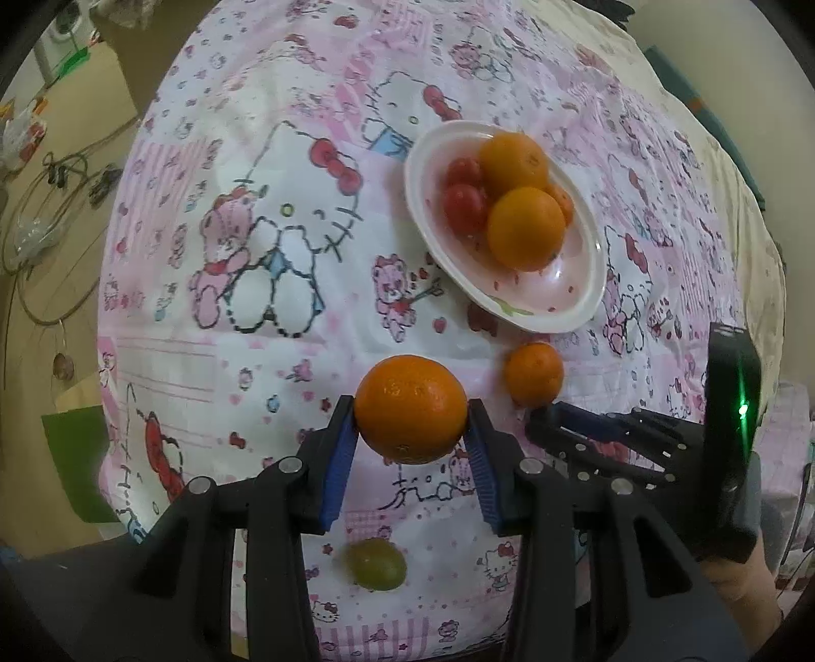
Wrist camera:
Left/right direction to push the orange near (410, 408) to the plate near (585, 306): right.
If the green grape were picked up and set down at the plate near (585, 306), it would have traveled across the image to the right.
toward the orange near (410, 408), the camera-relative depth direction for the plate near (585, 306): closer
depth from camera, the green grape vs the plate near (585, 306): closer
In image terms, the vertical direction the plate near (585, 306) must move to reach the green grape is down.
